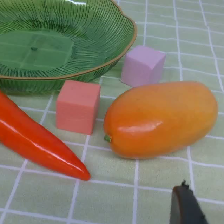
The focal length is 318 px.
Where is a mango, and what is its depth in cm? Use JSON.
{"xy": [160, 119], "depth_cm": 25.1}
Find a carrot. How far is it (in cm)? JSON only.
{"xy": [13, 126], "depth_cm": 26.2}
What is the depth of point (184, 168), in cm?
28.0
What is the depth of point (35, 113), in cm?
31.8
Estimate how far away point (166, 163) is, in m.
0.28
